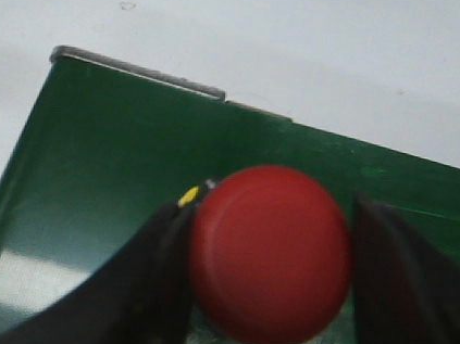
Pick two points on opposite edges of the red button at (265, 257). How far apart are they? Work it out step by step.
True size ≈ 3.5 cm
Endpoints: (190, 257), (349, 257)
Size in pixels = 349 − 190 = 159 px
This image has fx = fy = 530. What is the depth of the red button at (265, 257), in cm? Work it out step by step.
Depth = focal length × true size ÷ size in pixels = 530 × 3.5 ÷ 159 = 11.7 cm
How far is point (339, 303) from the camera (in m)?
0.114
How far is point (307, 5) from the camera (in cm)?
35.7
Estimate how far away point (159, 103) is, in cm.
23.8
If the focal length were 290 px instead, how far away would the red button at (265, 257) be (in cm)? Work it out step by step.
Depth = focal length × true size ÷ size in pixels = 290 × 3.5 ÷ 159 = 6.4 cm
